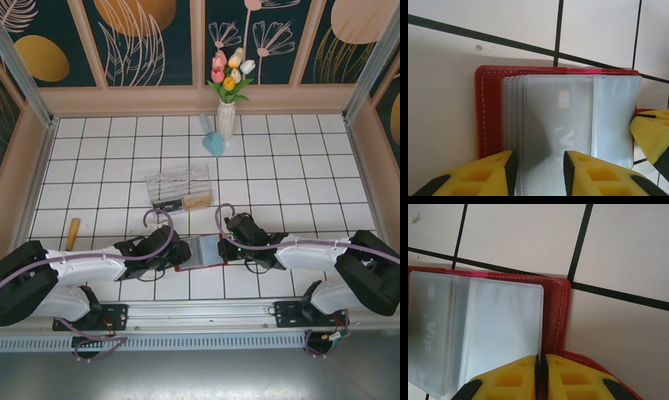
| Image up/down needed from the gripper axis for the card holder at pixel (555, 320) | Up |
